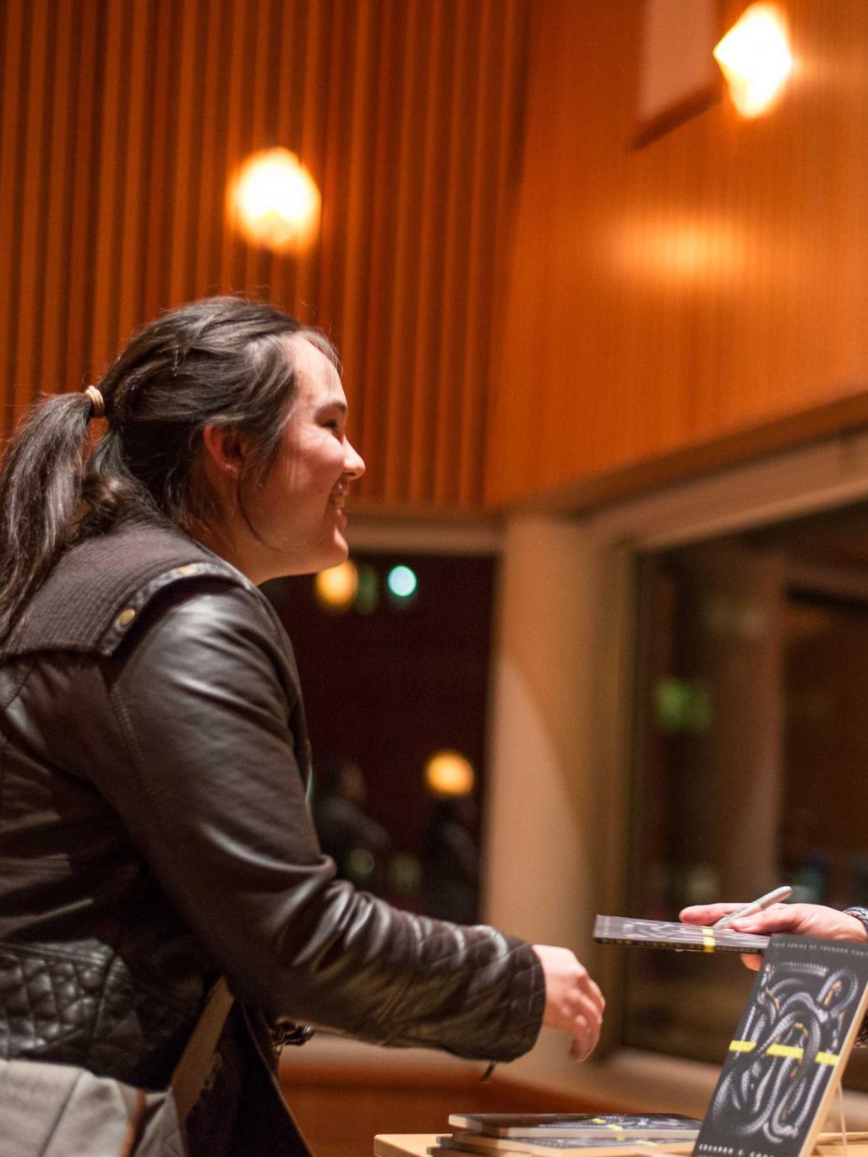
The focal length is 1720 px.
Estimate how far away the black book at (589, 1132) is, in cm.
210.0
